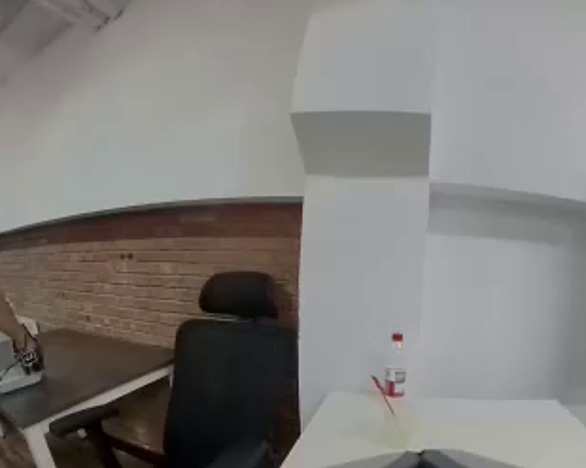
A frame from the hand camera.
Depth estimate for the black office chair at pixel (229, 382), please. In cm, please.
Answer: 96.4
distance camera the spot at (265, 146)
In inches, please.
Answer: 43.5
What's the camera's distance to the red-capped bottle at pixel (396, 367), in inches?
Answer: 27.0
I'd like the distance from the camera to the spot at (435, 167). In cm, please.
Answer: 83.7
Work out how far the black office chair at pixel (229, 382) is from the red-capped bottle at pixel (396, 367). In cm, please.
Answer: 60.5
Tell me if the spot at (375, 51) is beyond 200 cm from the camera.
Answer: no
